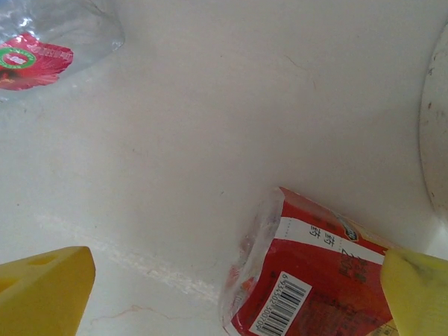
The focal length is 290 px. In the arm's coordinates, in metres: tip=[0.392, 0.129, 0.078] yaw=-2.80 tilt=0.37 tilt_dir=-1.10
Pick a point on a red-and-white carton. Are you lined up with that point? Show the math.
Red-and-white carton: at (310, 284)
Going straight down, the gripper lands at: (243, 209)
Error right in the picture ≈ 0.024 m
Error up in the picture ≈ -0.009 m
Picture right, in the arm's axes = (cos(yaw), sin(yaw)) = (cos(-2.80), sin(-2.80)) = (-0.942, -0.335)
Picture up, in the arm's axes = (-sin(yaw), cos(yaw)) = (0.335, -0.942)
Move = error right × picture right + error up × picture up = 0.024 × (-0.942, -0.335) + (-0.009) × (0.335, -0.942) = (-0.026, 0.000) m
Target = tip + move = (0.392, 0.129) + (-0.026, 0.000) = (0.366, 0.129) m
Length of the move = √((-0.026)² + 0.000²) = 0.026 m
Lined up (within 0.02 m)? 0.026 ≥ 0.02, so no
